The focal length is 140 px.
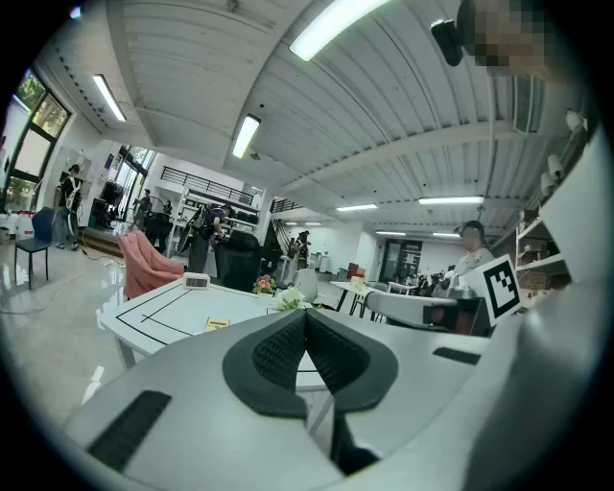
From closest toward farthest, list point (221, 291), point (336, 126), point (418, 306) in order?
point (418, 306) → point (221, 291) → point (336, 126)

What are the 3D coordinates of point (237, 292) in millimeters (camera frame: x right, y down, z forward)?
(-385, 296, 756)

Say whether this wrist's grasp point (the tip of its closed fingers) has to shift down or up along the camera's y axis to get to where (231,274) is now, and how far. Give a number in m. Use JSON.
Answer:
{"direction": "down", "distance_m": 0.268}

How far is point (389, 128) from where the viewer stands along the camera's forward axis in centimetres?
146.5

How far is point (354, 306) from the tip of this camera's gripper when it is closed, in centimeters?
257.0

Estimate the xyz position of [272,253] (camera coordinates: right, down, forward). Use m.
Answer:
(-0.828, 0.323, 3.669)

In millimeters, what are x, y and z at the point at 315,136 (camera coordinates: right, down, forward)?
(161, -1668, 2008)

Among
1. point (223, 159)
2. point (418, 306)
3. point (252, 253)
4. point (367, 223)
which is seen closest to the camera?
point (418, 306)

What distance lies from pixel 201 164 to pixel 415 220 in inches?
254.69

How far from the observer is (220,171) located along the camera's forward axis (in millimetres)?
3223

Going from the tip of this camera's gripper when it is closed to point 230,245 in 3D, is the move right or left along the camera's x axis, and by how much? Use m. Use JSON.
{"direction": "left", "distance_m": 0.721}

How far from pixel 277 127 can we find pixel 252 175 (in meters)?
2.11

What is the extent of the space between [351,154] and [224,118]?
2205 millimetres

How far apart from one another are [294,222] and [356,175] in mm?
3240

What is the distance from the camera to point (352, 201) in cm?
420.3

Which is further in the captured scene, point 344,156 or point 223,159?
point 223,159

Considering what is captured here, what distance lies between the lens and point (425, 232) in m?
4.35

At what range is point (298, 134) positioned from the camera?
6.654ft

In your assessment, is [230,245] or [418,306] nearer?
[418,306]

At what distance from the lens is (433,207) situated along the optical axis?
3.02 meters

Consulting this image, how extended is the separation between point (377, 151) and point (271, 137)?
5.788 ft

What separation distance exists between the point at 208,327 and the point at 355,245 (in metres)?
4.83

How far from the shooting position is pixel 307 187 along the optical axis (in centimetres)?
387.9

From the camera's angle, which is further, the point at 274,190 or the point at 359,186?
the point at 274,190

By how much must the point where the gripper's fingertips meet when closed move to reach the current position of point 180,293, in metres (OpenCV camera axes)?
(-0.574, 0.188, 0.408)

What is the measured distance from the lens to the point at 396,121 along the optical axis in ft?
4.32

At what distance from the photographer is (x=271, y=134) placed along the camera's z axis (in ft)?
6.91
